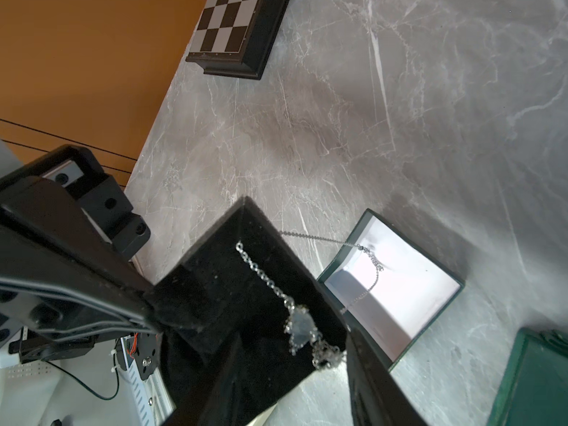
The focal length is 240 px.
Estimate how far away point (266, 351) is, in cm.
9.5
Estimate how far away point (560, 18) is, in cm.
17.7
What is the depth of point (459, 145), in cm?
20.0
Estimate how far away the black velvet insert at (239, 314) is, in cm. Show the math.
Real size ≈ 6.5 cm
Edge pixels: (163, 373), (303, 265)
Apparent size = sqrt((303 - 163)^2 + (373 - 265)^2) = 177 px
Depth = focal length * real size / apparent size = 240 * 6.5 / 177 = 8.8 cm
